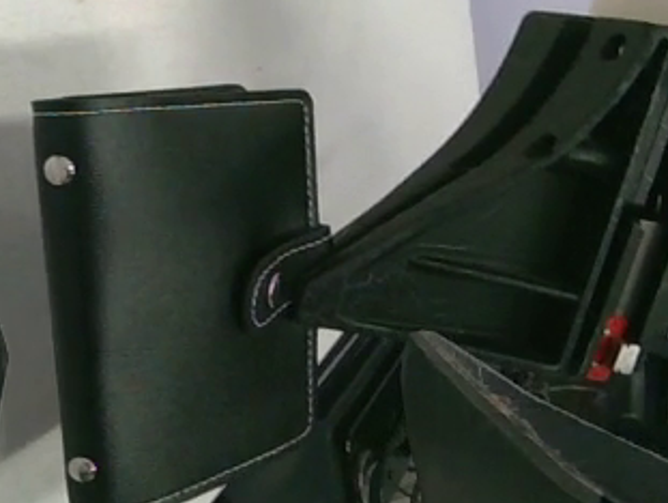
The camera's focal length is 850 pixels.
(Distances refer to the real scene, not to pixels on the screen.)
How far is pixel 220,136 away from pixel 95,439?
80 millimeters
please estimate depth for the card holder seen at 175,304
Not visible? Then just say can't see it.
204 millimeters
How far away does pixel 99,252 sit from the point where this was shot?
188 millimeters
